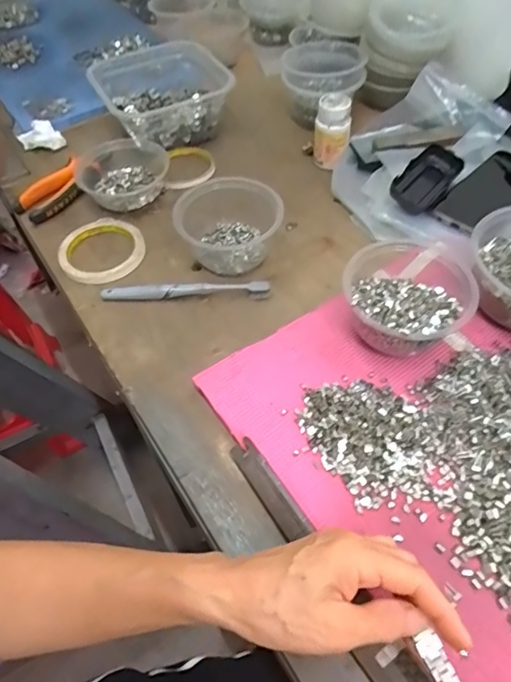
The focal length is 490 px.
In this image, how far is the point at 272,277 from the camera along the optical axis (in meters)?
0.545

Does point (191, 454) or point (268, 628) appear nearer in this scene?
point (268, 628)

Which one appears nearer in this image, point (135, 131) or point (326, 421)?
point (326, 421)

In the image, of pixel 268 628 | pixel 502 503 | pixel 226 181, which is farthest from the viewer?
pixel 226 181

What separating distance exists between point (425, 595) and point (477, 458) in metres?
0.150

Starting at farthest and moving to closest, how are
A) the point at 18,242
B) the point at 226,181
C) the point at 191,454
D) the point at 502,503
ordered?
the point at 18,242, the point at 226,181, the point at 191,454, the point at 502,503

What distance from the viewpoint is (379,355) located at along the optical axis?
0.467 meters

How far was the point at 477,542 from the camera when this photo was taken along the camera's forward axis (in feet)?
1.190

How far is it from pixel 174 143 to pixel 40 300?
89.2 centimetres

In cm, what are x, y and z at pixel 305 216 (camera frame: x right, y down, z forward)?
(6.3, -15.4, 61.3)

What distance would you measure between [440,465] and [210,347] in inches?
9.26

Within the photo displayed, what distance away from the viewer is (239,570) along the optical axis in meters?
0.289

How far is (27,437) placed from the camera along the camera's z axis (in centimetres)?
103.3

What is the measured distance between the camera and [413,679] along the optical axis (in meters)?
0.311

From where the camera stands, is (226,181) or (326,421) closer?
(326,421)

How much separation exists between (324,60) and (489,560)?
68.2 centimetres

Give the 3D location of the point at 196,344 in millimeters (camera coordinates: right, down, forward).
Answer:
(-60, 4, 495)

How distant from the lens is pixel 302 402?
0.439 m

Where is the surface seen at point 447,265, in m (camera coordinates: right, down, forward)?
(0.207, -0.081, 0.531)

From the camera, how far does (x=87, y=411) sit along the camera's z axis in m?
1.035

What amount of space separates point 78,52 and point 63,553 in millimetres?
825

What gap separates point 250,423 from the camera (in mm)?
432

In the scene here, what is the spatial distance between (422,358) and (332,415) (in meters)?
0.113
